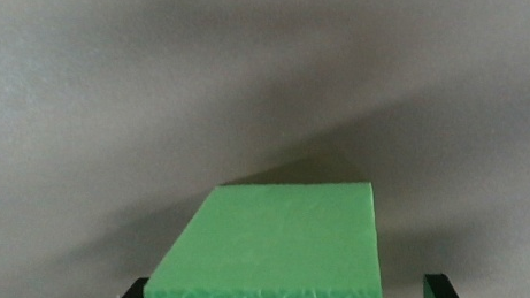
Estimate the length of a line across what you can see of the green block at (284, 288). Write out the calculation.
Actual size ≈ 5.9 cm
Edges: (145, 288), (379, 288)
Size in the image = 379 − 145 = 234 px
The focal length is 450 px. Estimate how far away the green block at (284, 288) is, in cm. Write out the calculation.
Depth = focal length × actual size / size in the image = 450 × 5.9 / 234 = 11.3 cm
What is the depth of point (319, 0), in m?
0.144
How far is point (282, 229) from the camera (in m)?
0.137
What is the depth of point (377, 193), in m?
0.167
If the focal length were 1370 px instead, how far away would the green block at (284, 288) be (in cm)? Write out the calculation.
Depth = focal length × actual size / size in the image = 1370 × 5.9 / 234 = 34.5 cm
